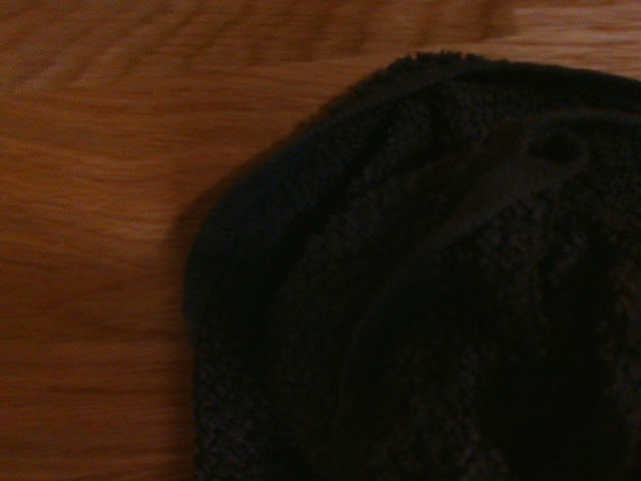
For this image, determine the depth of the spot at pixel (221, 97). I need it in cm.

17.2 cm.

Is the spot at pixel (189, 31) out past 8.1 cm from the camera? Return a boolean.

True

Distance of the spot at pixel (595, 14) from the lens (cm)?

17.6 cm.

